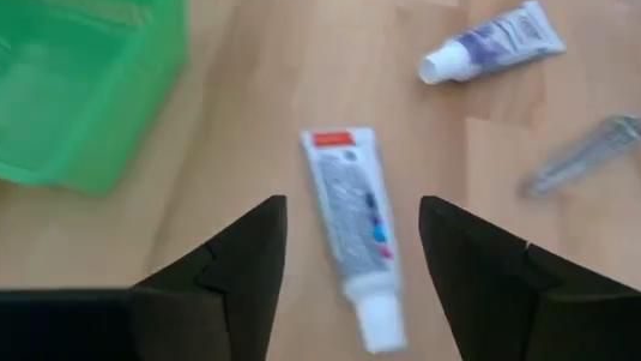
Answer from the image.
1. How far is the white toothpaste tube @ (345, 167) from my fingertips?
3.1 inches away.
